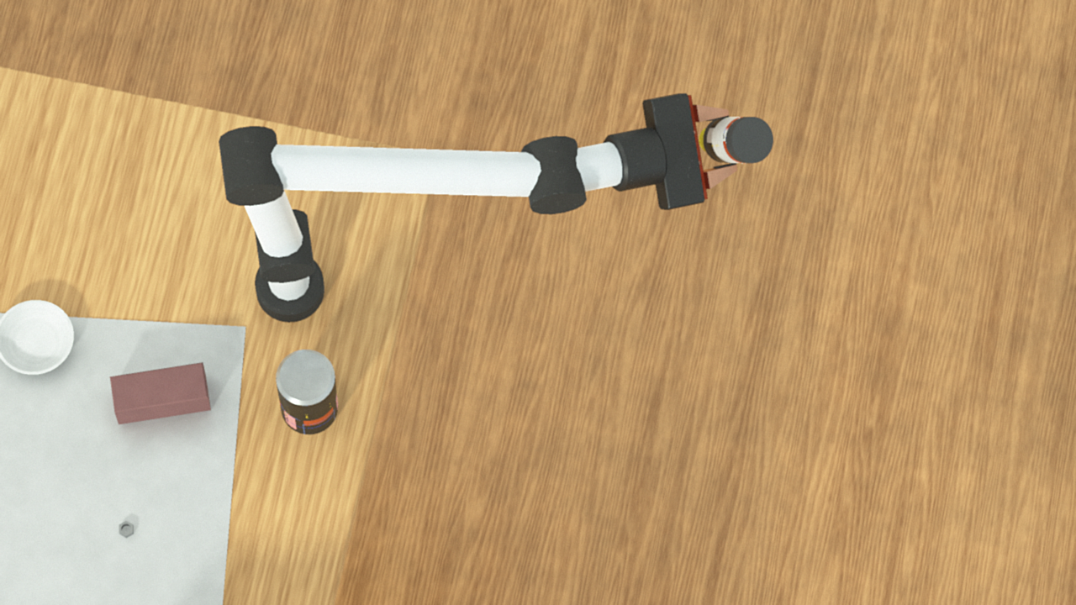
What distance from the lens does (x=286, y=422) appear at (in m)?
3.726

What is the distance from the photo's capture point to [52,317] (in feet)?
12.339

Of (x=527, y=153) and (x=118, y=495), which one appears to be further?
(x=118, y=495)

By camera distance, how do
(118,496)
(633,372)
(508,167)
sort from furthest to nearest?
(633,372), (118,496), (508,167)

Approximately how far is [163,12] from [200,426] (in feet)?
4.257

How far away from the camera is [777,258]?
4.776 meters

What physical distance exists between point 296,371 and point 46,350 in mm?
323

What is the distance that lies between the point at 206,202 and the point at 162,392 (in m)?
0.260

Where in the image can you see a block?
[160, 393]

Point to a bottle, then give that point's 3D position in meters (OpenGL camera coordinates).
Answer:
(737, 139), at (0.215, 0.175, -3.491)

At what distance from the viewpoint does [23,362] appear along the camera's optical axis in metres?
3.746

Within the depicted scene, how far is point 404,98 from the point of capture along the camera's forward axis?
4.844 m

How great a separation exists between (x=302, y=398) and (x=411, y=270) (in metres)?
0.263

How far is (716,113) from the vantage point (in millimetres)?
3527

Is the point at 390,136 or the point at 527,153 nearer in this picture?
the point at 527,153

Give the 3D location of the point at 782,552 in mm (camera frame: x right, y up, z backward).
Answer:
(349, -357, -4629)

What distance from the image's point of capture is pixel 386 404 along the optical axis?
4.686 metres

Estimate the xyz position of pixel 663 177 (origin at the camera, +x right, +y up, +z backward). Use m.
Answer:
(0.135, 0.135, -3.494)

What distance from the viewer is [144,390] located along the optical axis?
369.3 centimetres
